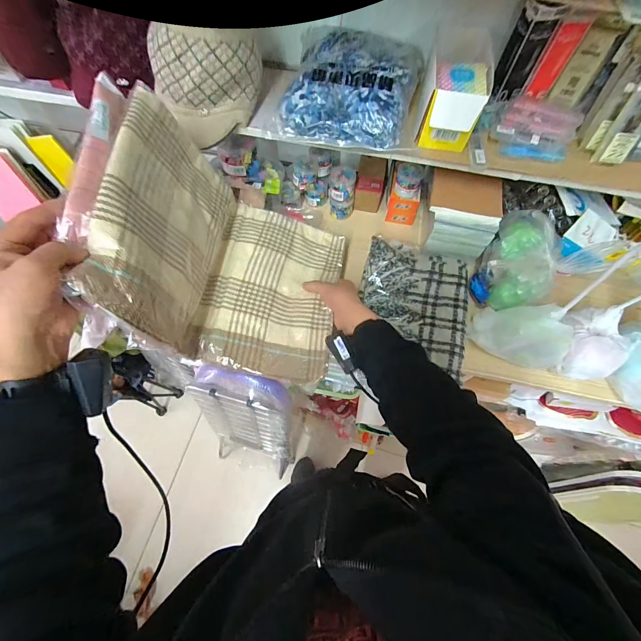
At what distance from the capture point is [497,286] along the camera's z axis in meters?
0.629

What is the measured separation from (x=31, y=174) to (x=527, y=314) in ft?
3.876

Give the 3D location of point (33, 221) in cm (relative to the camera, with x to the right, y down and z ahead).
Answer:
(-30.1, -10.4, 32.5)

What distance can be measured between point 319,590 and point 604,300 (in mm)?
838

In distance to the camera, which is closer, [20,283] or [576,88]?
[20,283]

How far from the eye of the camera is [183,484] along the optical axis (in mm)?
1416

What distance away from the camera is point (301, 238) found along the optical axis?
668 mm

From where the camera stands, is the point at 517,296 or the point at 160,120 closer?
the point at 160,120

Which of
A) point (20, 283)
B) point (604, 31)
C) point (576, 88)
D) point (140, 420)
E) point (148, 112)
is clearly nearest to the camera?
point (20, 283)

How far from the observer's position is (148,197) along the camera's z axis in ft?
1.399

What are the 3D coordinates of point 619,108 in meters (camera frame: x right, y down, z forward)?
(0.505, -0.359, 0.523)

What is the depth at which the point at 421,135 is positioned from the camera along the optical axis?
1.859 ft

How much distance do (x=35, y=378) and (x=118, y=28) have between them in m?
0.609

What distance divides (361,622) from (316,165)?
0.782 m

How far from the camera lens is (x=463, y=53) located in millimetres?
588

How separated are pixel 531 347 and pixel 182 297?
62.4cm

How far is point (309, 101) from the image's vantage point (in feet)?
1.726

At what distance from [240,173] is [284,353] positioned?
479 mm

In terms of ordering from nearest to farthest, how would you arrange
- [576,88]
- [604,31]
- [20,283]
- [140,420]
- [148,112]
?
[20,283], [148,112], [604,31], [576,88], [140,420]

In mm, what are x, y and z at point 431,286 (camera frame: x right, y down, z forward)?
(238, -72, 662)

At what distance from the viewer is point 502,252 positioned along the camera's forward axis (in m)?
0.602

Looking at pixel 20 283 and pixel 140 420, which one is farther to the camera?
pixel 140 420

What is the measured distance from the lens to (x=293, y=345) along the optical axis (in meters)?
0.573
